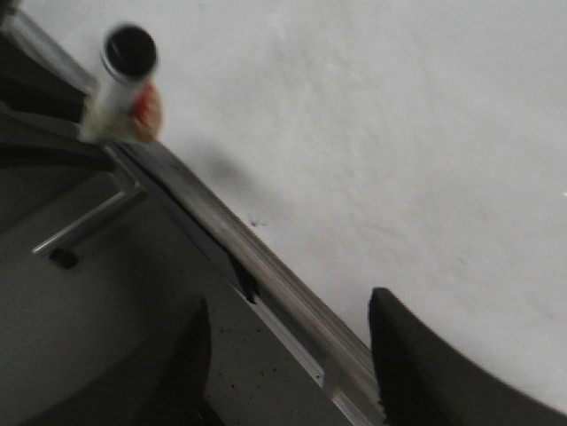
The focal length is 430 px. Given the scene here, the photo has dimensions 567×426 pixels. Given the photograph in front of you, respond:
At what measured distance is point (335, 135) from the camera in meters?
0.226

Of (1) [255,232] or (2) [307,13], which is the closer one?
(2) [307,13]

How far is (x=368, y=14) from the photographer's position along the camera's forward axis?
0.684 ft

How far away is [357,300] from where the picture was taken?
227 mm

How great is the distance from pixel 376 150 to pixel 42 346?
1176 mm

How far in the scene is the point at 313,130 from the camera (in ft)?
0.765

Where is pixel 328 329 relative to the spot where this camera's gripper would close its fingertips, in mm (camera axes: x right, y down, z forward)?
(22, 36, 118)

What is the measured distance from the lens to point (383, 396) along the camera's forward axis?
0.107 metres

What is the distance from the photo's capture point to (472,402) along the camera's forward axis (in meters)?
0.063

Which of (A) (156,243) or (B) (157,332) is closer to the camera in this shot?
(B) (157,332)

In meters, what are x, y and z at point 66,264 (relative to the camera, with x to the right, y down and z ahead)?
(-0.618, 0.168, 1.223)

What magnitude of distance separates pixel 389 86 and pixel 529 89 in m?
0.059

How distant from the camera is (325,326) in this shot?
23.6 cm

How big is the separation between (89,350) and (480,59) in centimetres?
116.5

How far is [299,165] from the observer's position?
9.45 inches

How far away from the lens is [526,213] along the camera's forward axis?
17.9 centimetres

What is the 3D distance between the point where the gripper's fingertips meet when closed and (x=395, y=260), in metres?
0.110

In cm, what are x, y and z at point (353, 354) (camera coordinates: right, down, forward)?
(3.5, 7.9, 22.8)

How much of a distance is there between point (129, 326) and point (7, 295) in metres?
0.359

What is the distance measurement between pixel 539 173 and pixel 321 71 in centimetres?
11.3

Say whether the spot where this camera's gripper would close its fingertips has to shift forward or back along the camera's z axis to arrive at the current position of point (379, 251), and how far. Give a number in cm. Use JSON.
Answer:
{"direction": "forward", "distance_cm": 10.1}

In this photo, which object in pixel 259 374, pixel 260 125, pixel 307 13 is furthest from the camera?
pixel 259 374

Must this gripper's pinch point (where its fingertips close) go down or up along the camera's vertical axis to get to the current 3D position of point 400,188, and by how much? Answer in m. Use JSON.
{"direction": "up", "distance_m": 0.039}

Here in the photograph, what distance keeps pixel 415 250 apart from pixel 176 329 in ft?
0.472

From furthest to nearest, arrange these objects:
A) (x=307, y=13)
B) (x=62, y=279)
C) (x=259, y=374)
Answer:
(x=62, y=279) > (x=259, y=374) > (x=307, y=13)

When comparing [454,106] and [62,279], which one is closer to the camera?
[454,106]

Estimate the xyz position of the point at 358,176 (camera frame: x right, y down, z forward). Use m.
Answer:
(0.036, -0.014, 0.221)
